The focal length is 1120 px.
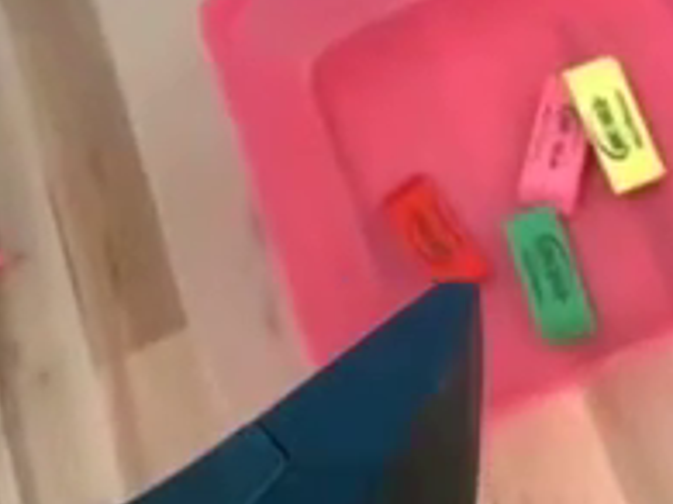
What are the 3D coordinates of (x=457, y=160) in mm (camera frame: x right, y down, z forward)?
(47, -35, 431)

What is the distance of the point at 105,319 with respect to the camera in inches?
18.93

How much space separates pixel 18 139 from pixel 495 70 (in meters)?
0.212

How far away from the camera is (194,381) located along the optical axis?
0.460 meters

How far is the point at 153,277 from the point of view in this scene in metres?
0.475

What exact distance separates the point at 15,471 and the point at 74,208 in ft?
0.346

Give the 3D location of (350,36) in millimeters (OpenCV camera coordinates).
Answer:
(6, -88, 459)

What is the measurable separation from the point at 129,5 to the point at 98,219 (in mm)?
94

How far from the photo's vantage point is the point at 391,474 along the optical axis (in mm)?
72

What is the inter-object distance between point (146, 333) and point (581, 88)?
0.651 feet

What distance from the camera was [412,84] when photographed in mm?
444

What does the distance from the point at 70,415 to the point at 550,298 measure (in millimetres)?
200

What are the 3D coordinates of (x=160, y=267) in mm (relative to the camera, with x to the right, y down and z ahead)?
(-67, 5, 475)

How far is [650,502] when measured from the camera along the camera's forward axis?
15.02 inches

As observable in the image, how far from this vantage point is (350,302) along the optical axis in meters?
0.411

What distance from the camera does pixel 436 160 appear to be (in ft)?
1.427

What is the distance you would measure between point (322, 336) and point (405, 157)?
0.093 metres

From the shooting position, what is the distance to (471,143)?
1.410ft
